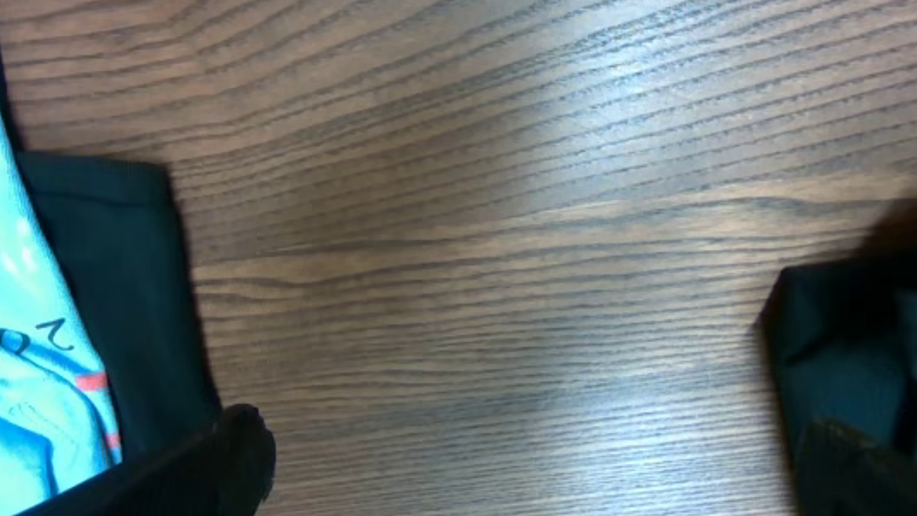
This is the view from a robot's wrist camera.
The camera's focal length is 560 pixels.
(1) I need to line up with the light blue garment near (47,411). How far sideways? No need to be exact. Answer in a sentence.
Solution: I need to move sideways to line up with the light blue garment near (47,411), and the move is 7 in left.
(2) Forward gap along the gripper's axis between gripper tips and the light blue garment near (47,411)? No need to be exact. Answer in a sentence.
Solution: The remaining forward travel before the fingers are even with the light blue garment near (47,411) is 3 in.
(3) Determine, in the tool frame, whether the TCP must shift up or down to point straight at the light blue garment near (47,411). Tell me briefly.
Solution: It's down in the gripper's frame.
